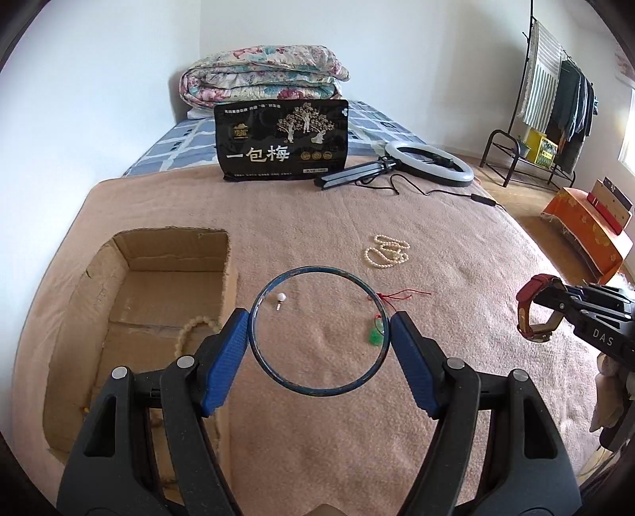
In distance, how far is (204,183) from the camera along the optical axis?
42.8 centimetres

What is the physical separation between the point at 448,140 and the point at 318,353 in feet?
6.77

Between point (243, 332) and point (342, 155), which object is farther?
point (342, 155)

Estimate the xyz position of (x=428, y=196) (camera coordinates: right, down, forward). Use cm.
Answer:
(22.4, -11.0, 45.6)

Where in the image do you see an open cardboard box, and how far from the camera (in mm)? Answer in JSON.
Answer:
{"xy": [175, 254], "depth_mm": 250}

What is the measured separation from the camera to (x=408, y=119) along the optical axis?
59.92 inches

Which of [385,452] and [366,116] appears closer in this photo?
[385,452]

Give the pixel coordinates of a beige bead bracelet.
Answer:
[189,328]

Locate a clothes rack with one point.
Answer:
(556,103)

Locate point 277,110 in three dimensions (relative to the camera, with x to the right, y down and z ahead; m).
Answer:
(-0.069, -0.237, 0.365)

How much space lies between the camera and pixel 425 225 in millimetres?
379

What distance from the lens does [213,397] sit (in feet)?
0.21

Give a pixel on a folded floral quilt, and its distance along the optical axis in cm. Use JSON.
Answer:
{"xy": [262, 77], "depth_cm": 84.2}

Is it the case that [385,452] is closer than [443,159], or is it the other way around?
[385,452]

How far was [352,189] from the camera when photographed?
17.26 inches

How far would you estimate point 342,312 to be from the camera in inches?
9.87

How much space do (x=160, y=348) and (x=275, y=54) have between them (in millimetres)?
1070

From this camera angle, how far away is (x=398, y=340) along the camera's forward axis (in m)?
0.10

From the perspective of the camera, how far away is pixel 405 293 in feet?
0.90

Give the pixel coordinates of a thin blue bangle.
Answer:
[318,271]

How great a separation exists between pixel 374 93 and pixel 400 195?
1.34 metres

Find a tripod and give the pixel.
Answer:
(431, 163)

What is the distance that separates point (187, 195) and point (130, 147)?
43.2 cm
